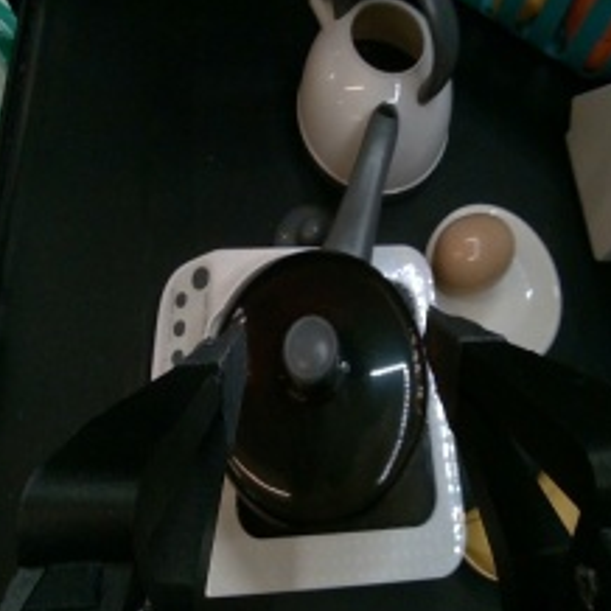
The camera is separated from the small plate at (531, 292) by 337mm.
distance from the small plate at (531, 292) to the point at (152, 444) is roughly 327mm
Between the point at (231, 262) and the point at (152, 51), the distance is 236mm.
